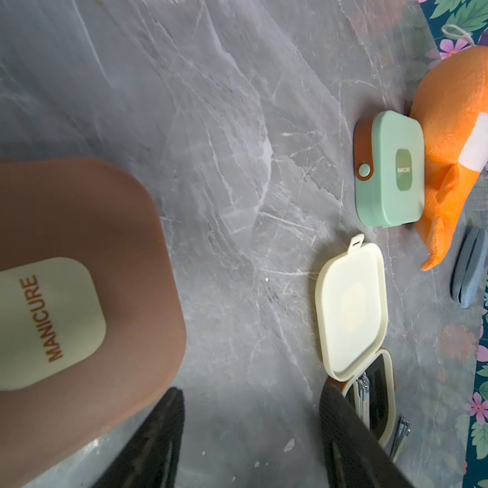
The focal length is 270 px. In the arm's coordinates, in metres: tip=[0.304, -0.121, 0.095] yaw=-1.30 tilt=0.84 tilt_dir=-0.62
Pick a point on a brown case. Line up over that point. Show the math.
Brown case: at (19, 295)
Where the gripper would land: (186, 354)
Offset right in the picture ≈ -0.064 m
Offset up in the picture ≈ 0.034 m
Picture right, in the arm's axes = (cos(yaw), sin(yaw)) = (cos(-1.30), sin(-1.30)) = (0.267, -0.964)
Picture up, in the arm's axes = (-sin(yaw), cos(yaw)) = (0.964, 0.267)
Move = offset right × picture right + offset up × picture up = -0.064 × (0.267, -0.964) + 0.034 × (0.964, 0.267) = (0.016, 0.071) m
Target = tip + move = (0.304, -0.121) + (0.016, 0.071) = (0.320, -0.050) m
Length of the move = √(0.016² + 0.071²) = 0.073 m
Lined up before the move (within 0.02 m)? 0.073 ≥ 0.02, so no
